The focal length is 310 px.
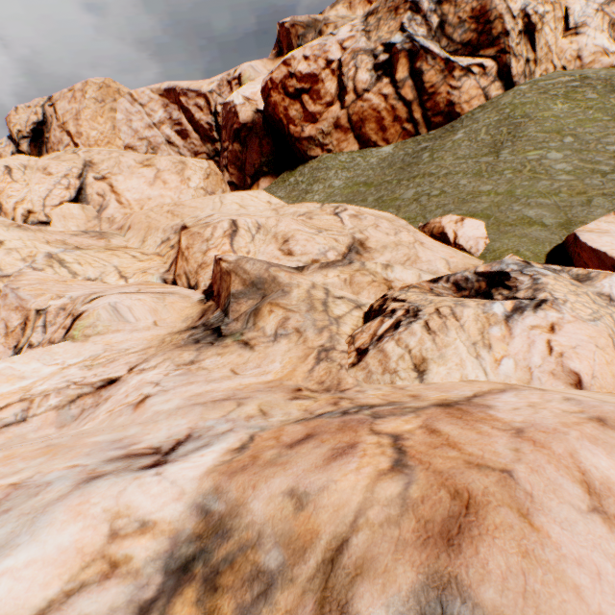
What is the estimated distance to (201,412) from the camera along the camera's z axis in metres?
4.89

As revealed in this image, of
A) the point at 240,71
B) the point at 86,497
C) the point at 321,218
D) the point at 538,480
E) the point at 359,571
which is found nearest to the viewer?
the point at 359,571

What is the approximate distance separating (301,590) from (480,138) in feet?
102

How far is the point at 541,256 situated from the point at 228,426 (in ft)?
45.5

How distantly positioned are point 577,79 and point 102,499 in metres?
42.5

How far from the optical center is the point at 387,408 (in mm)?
3746

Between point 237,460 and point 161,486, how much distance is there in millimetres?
699

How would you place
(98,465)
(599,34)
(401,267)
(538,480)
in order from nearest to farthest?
1. (538,480)
2. (98,465)
3. (401,267)
4. (599,34)

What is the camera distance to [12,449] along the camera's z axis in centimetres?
383

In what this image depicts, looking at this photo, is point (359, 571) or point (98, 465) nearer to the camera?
point (359, 571)

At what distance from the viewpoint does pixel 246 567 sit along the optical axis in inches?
80.1

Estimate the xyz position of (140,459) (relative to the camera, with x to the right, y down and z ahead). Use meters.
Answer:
(-1.82, 1.66, 3.35)

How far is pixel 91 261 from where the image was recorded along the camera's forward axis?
15.4 meters

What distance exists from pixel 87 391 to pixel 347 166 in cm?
3172

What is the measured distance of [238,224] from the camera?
47.5 feet

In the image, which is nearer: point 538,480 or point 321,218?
point 538,480

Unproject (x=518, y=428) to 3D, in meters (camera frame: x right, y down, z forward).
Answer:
(1.77, 1.01, 2.58)

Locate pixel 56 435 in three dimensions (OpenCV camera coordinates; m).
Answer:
(-4.54, 2.32, 5.55)

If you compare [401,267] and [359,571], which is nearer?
[359,571]

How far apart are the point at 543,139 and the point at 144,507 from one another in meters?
29.0

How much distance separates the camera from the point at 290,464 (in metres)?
2.70

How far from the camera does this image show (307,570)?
1856 millimetres

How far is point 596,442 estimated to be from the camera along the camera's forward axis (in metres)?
2.29
